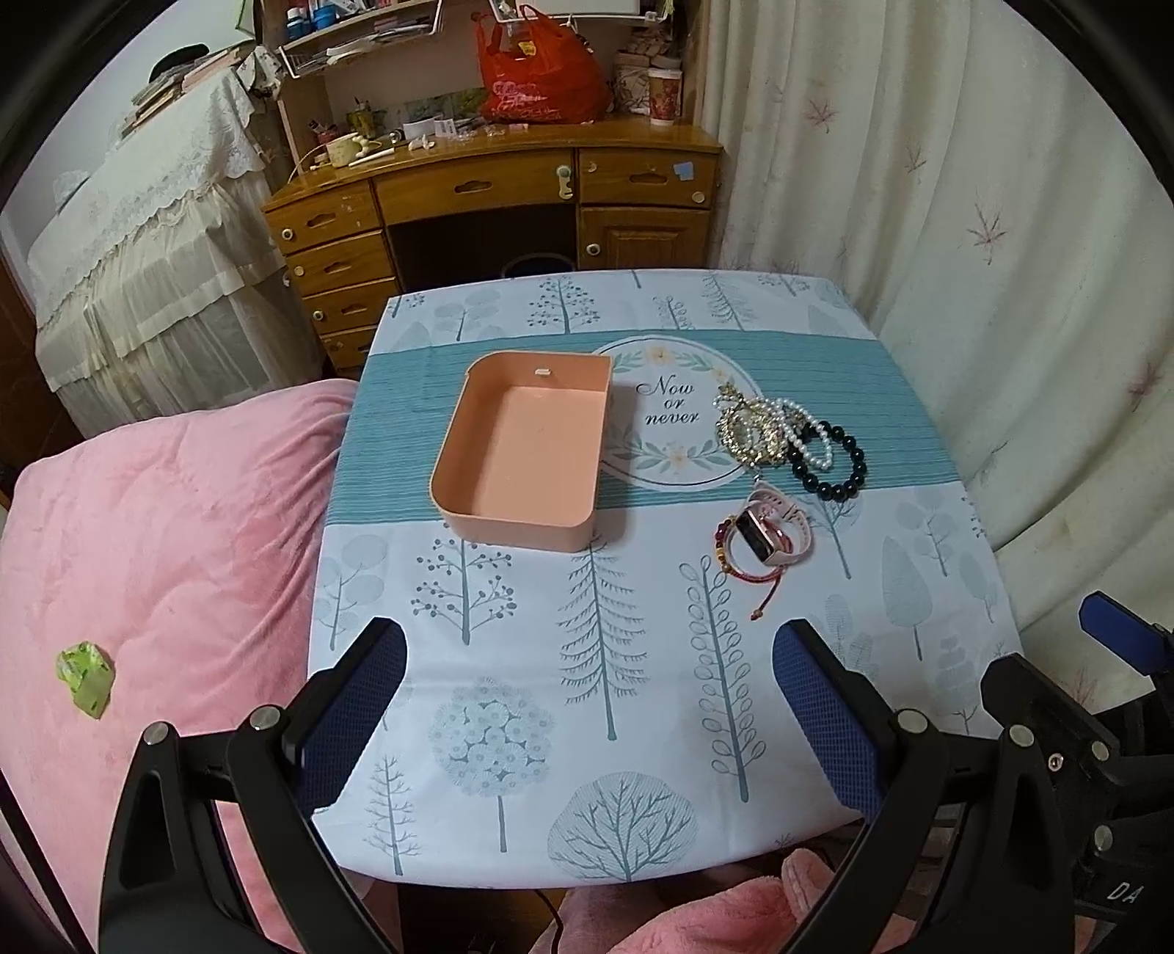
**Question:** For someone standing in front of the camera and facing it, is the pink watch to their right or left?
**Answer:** left

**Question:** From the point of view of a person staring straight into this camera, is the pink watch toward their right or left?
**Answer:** left

